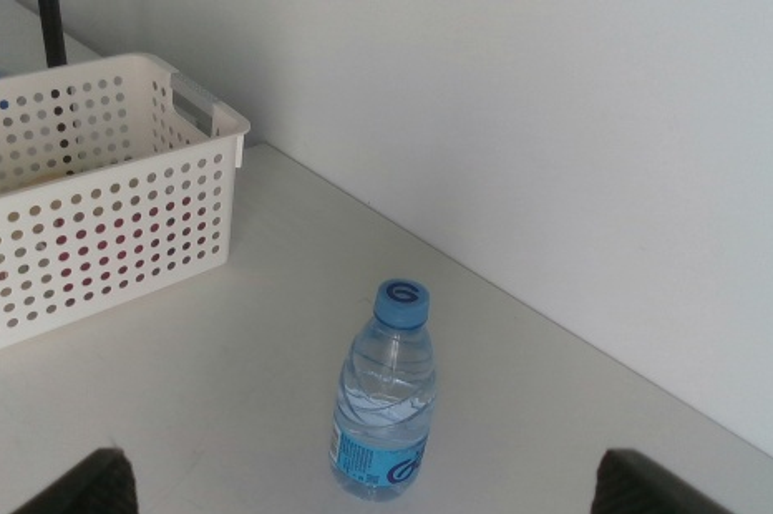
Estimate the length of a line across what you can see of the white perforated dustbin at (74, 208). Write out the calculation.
Physical size: about 22.1 cm
Edge pixels: (24, 74), (111, 307)
Size in the image = sqrt((111 - 24)^2 + (307 - 74)^2) = 249 px
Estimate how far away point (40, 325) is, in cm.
59.6
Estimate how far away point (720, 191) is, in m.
0.532
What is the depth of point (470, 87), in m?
0.649
